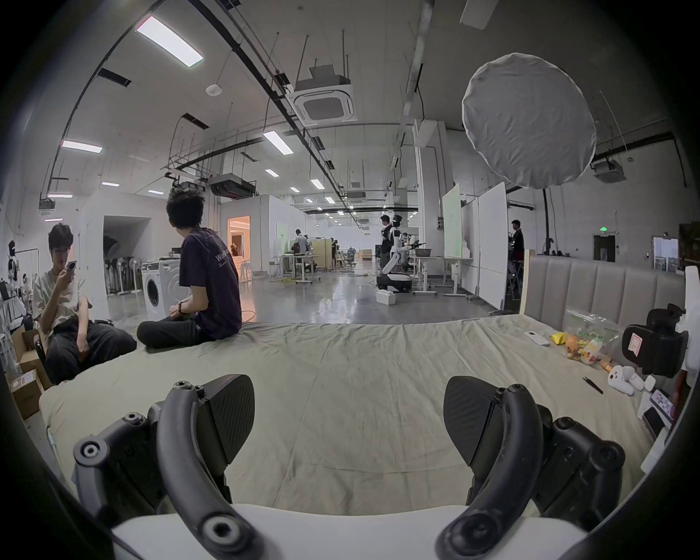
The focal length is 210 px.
nearer the camera? the spot at pixel (330,422) or the spot at pixel (462,289)
The spot at pixel (330,422)
camera distance: the spot at pixel (269,303) less than the spot at pixel (271,279)? (Y/N)
Y
How far off is the spot at pixel (442,162) from whoever took this picture? Answer in metres.
5.18 metres
How far off is the spot at pixel (338,287) from whoever took this picture? Answer in metres.
4.78 metres
Give the depth of the spot at pixel (342,298) relative to the camera. Answer in metres.
3.68 metres
Not the pixel distance, the real one: how far is the spot at pixel (442,162) from the spot at pixel (330,422)? Answer in metres.
6.75 metres
